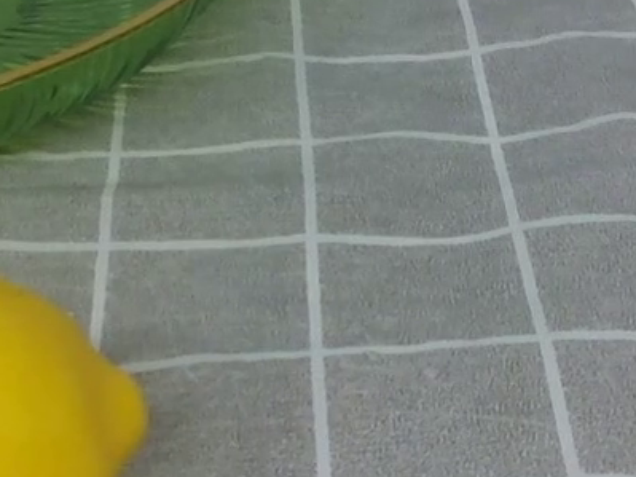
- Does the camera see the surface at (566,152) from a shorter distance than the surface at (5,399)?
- no
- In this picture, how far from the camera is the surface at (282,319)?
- 30.9 cm
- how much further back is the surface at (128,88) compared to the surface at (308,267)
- 5.6 cm
